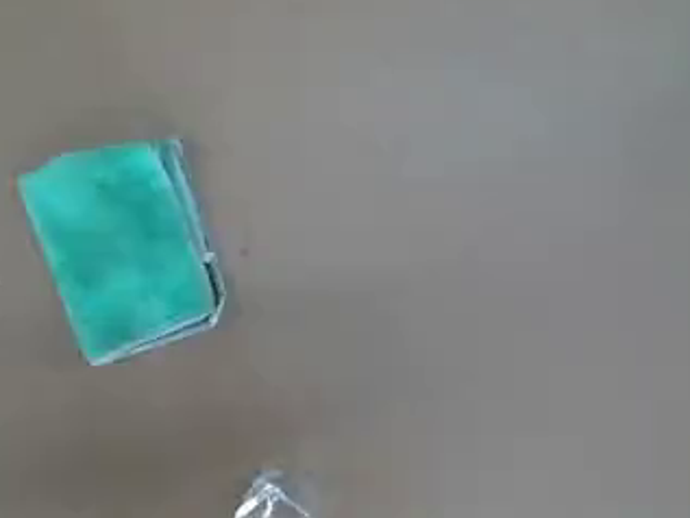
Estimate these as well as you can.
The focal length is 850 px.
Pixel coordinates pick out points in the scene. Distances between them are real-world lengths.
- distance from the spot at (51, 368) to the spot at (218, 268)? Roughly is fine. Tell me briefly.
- About 0.15 meters, straight-line.
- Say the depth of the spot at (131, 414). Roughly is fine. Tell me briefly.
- Depth: 0.62 meters.
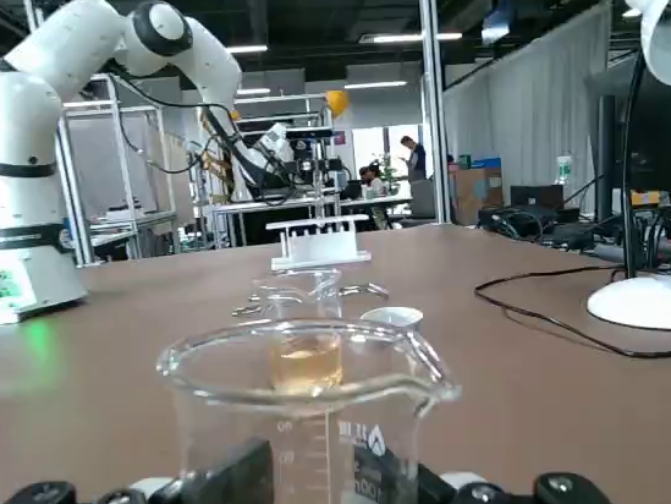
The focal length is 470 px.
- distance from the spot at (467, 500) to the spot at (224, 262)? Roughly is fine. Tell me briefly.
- About 1.16 meters, straight-line.
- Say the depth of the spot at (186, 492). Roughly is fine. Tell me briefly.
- Depth: 0.10 meters.
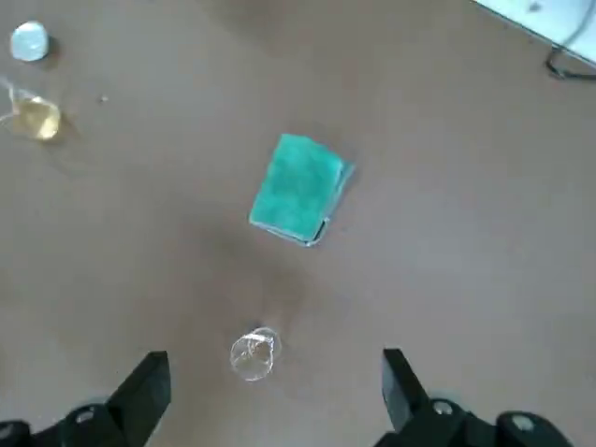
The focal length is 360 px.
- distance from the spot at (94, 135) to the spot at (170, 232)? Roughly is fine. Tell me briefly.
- About 0.23 meters, straight-line.
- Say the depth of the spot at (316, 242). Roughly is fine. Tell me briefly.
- Depth: 0.54 meters.
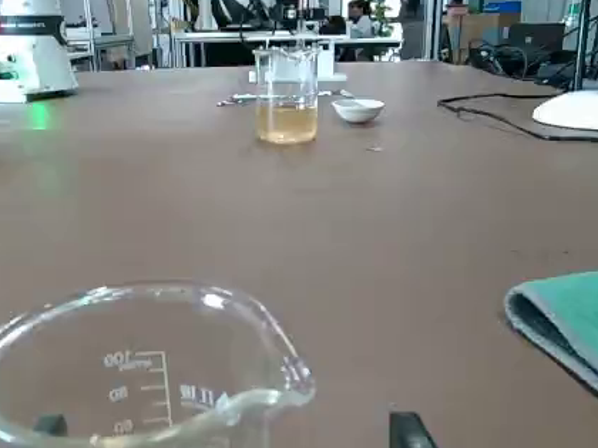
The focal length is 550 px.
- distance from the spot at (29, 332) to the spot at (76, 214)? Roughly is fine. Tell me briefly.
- About 0.30 meters, straight-line.
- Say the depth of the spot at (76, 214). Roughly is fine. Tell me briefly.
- Depth: 0.40 meters.
